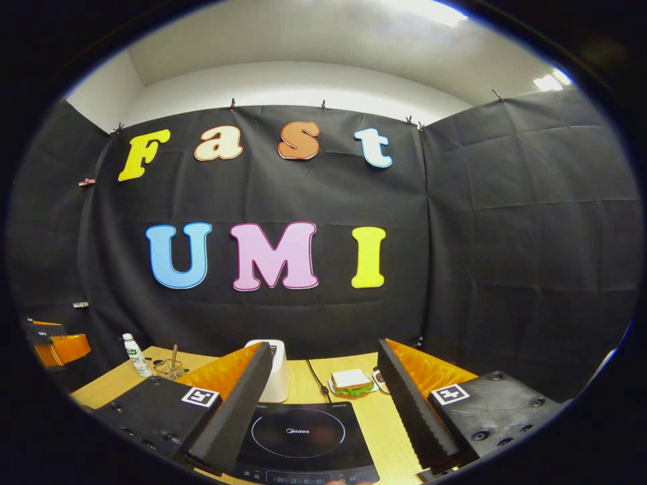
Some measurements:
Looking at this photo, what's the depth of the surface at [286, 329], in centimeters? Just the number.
87.7
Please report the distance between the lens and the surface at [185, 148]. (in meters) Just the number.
0.814
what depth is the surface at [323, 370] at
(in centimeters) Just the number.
65.8
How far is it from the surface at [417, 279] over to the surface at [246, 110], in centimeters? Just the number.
135.2
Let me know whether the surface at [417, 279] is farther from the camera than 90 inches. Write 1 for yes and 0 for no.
0
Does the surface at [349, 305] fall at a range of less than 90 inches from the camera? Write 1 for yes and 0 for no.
1
